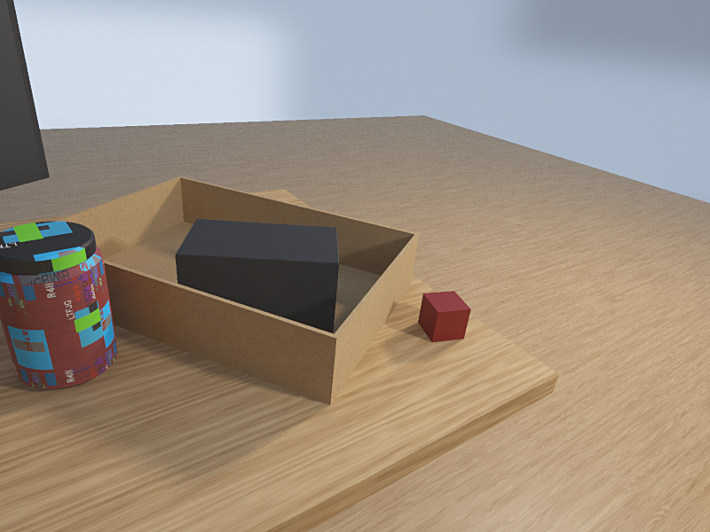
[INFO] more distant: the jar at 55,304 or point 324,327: point 324,327
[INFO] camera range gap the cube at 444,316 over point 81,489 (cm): 18.5
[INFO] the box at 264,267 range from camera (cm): 49.5
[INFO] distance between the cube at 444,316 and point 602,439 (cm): 132.4
